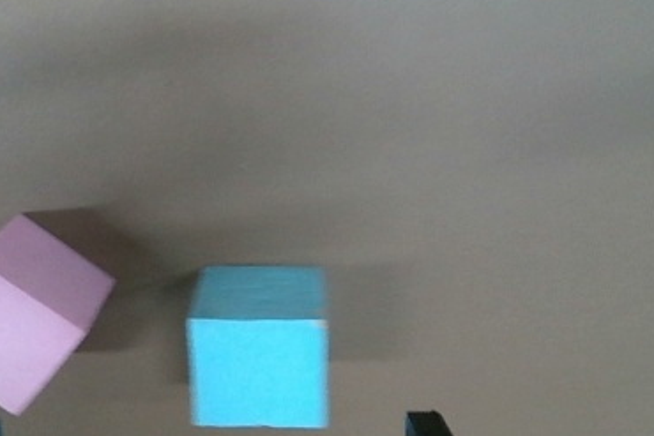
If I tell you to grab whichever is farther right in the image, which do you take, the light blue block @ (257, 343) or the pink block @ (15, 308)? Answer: The light blue block.
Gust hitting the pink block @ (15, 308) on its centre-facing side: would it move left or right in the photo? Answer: Left.
